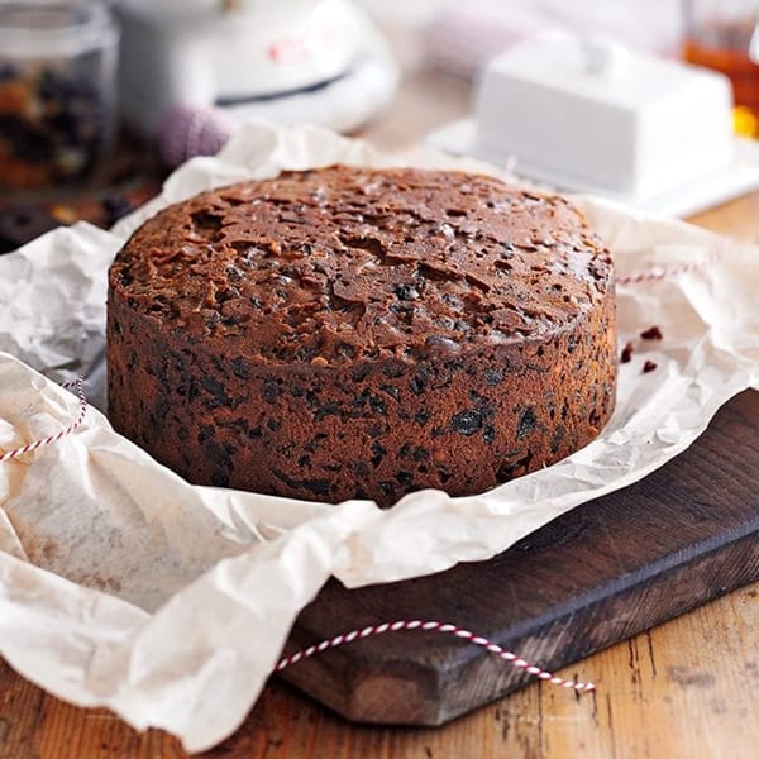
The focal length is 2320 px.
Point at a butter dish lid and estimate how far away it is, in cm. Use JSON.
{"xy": [597, 70], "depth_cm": 131.8}
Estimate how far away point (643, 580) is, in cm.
88.1
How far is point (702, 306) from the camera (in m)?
1.063
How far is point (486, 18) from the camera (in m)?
1.559
